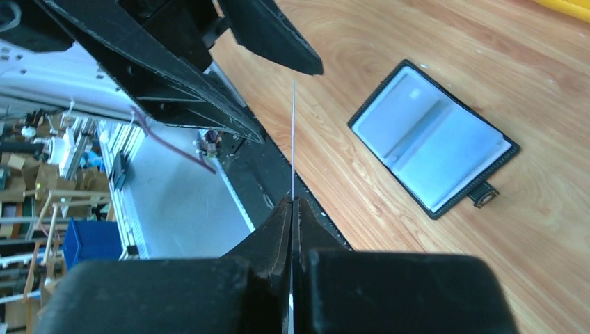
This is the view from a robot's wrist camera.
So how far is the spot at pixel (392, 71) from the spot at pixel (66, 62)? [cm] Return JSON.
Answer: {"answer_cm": 43.8}
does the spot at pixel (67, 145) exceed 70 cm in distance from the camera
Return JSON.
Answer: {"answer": true}
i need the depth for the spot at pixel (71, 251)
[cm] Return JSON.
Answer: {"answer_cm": 250.8}
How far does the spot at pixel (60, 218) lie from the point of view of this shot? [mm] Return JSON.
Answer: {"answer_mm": 3063}
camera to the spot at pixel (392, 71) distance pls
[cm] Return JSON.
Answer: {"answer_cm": 35.4}
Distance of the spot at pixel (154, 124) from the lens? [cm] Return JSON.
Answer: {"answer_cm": 79.5}
